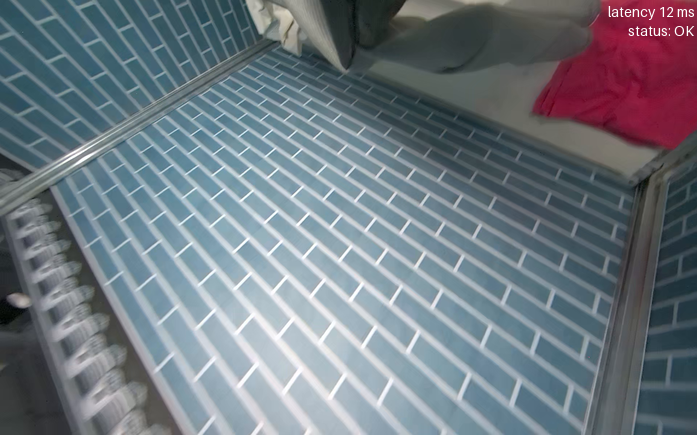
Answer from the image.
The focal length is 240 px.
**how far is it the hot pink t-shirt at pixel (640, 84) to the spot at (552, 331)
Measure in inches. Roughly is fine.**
16

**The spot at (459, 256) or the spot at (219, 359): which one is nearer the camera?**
spot at (219, 359)

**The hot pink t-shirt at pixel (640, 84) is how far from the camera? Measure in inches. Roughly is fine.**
15

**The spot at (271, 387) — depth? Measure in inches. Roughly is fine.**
15

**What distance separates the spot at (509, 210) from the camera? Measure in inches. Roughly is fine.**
21

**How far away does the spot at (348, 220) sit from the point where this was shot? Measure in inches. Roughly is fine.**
21

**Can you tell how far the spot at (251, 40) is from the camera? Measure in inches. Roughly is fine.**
37

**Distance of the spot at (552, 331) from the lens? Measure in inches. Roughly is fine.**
16

